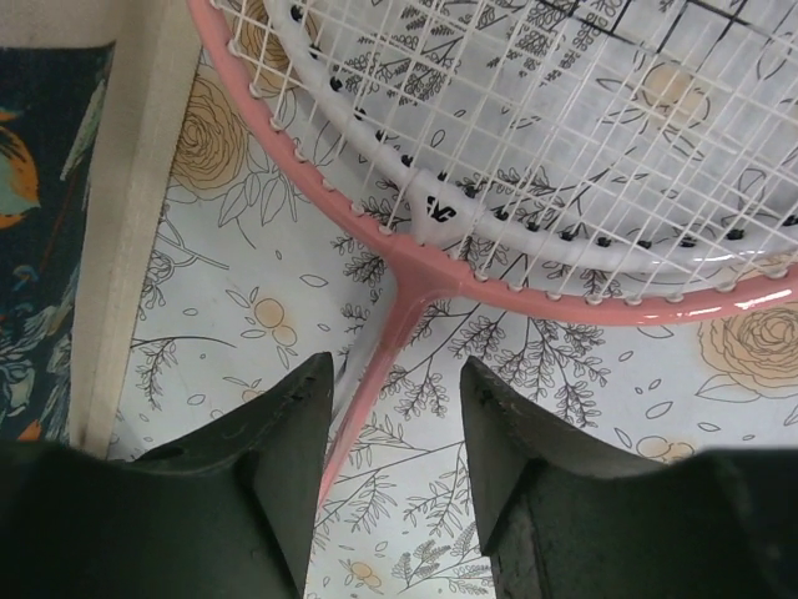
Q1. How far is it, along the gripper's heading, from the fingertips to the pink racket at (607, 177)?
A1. 2.5 cm.

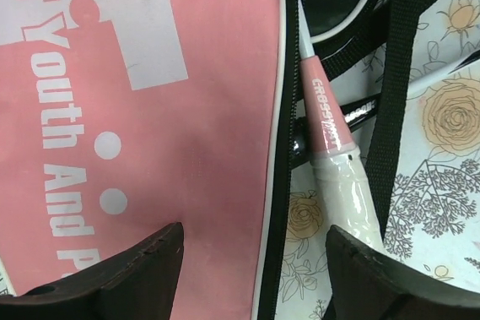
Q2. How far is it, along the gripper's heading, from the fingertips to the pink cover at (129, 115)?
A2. 3.4 cm.

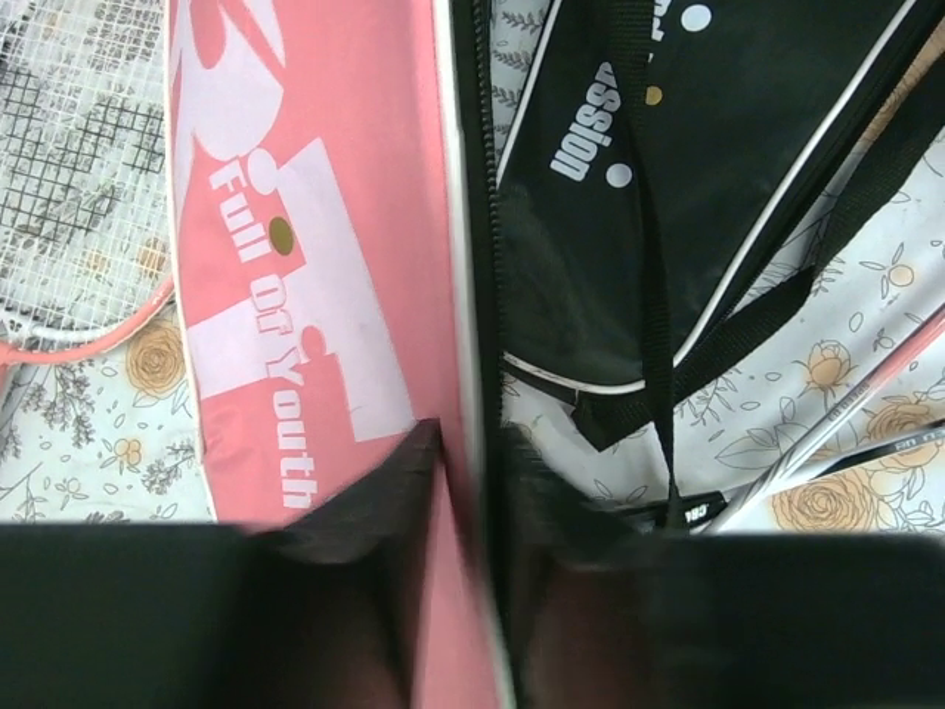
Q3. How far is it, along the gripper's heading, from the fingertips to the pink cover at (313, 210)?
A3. 5.5 cm.

